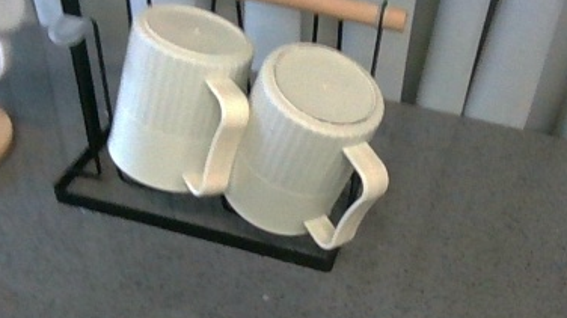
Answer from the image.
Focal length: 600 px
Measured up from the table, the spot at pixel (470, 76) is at 41 mm.
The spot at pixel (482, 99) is 24 mm above the table.
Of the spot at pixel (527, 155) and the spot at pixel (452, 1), the spot at pixel (452, 1) is higher.
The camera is 333 mm above the table.
